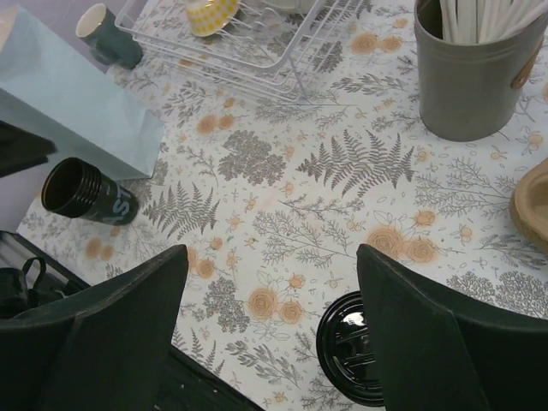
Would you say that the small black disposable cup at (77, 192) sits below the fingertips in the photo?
No.
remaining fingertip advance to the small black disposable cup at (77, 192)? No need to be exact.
That'd be 0.24m.
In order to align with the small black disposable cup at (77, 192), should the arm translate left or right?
From what I can see, left.
